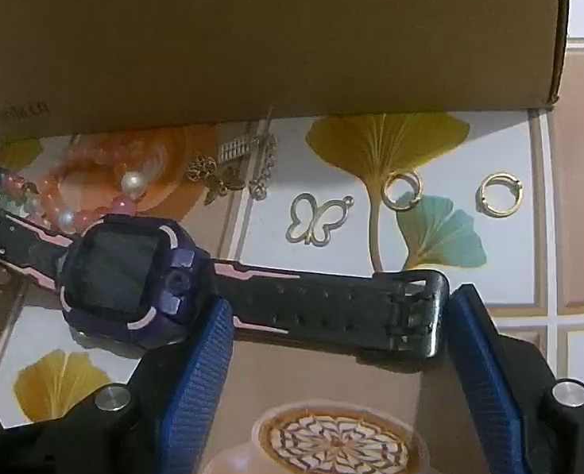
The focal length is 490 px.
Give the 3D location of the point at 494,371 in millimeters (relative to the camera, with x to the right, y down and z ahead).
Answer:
(37, 26, 84)

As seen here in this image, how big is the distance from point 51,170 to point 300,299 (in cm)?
14.7

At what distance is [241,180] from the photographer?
0.541ft

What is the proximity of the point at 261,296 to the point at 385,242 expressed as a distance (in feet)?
0.12

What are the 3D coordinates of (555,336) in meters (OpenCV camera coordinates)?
(0.064, 0.026, 0.106)

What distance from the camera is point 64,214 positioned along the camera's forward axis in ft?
0.61

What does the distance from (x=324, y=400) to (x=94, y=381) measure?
0.253ft

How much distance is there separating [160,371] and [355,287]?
0.175ft

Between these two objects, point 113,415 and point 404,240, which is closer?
point 113,415

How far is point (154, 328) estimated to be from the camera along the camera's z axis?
0.439 feet

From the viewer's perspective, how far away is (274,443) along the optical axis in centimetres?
12.1

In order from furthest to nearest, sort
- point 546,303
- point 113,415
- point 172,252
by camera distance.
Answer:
point 172,252, point 546,303, point 113,415

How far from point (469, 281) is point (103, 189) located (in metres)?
0.14

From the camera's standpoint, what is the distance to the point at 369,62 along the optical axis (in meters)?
0.14

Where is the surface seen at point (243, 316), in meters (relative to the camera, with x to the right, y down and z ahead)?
(-0.013, 0.022, 0.132)

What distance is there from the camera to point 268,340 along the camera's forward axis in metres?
0.14

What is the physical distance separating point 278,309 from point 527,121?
95mm

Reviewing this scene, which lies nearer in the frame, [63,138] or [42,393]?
[42,393]

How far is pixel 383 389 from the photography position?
0.387 ft

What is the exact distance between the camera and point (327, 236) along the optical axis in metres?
0.14

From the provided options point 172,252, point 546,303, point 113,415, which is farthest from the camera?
point 172,252

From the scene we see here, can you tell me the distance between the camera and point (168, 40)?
0.15m
